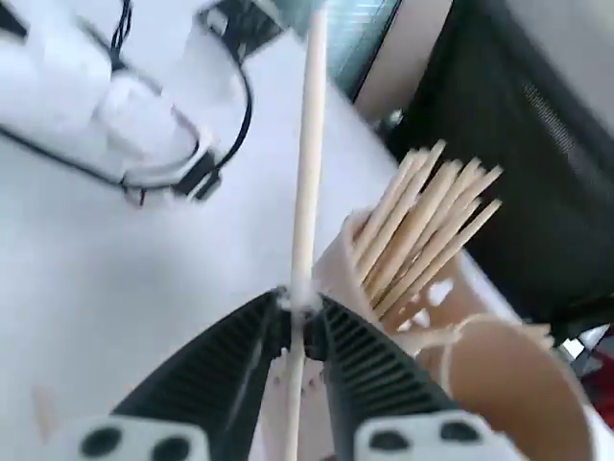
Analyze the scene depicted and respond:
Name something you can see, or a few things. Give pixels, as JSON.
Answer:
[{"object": "single chopstick", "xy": [309, 143]}]

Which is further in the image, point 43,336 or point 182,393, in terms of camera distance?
point 43,336

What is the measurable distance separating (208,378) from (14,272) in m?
0.289

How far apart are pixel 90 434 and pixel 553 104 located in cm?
52.2

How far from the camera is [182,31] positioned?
21.57 inches

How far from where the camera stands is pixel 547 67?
18.24 inches

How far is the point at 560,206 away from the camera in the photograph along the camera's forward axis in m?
0.503

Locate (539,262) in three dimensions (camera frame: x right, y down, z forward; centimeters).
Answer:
(30.2, 5.0, 55.6)

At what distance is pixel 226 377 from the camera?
93mm

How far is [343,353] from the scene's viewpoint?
0.103 metres

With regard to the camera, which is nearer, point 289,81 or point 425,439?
point 425,439

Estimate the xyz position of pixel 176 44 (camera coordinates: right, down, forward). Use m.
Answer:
(-0.152, -0.217, 0.531)

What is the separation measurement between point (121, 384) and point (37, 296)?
0.087 meters

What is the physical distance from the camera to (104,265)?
1.126 feet

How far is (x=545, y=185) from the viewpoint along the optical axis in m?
0.507

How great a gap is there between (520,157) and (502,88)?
82mm

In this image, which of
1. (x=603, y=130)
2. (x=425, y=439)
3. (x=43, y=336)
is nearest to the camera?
(x=425, y=439)

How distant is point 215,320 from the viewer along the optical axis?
0.357m
